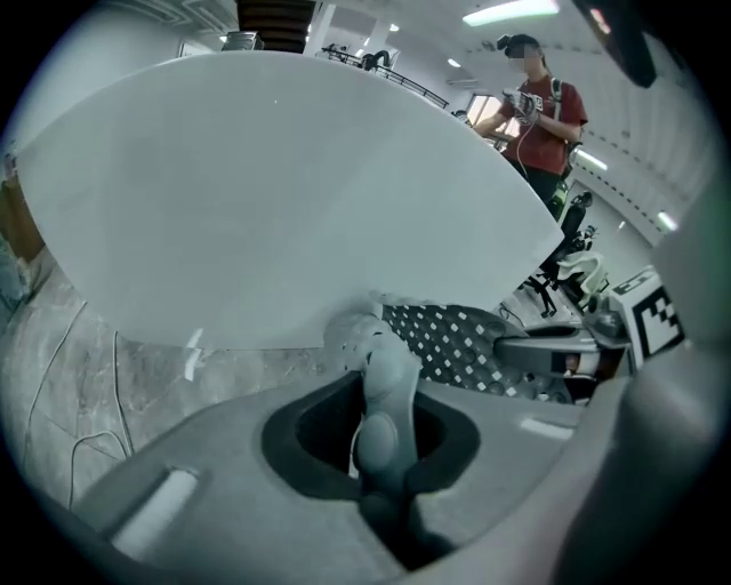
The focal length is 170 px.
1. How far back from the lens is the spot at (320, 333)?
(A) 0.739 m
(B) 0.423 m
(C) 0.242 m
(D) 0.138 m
(B)
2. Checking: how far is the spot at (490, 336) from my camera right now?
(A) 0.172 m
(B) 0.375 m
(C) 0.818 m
(A)
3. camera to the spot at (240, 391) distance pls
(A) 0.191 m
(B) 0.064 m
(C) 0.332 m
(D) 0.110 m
(C)
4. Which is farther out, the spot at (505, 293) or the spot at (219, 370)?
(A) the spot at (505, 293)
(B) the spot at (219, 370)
(A)
